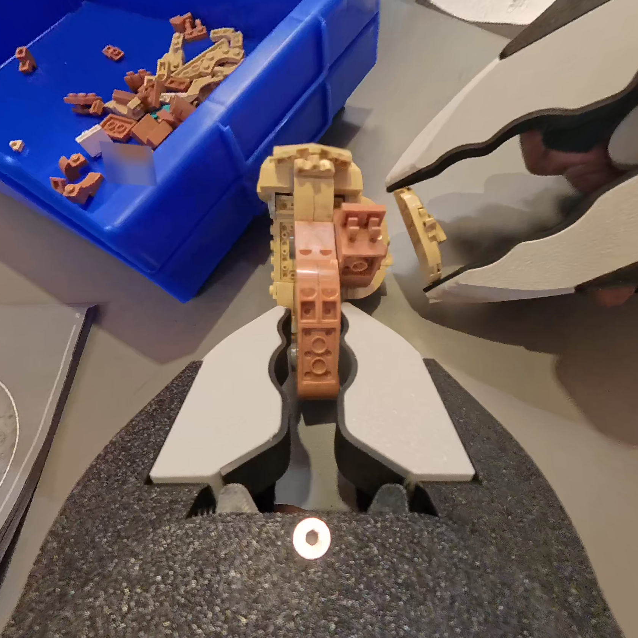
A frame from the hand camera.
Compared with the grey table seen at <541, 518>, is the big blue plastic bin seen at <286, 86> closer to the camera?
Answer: no
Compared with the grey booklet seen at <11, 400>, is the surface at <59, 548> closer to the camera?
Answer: yes
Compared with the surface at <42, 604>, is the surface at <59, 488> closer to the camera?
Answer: no
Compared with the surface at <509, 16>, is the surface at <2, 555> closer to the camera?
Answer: yes
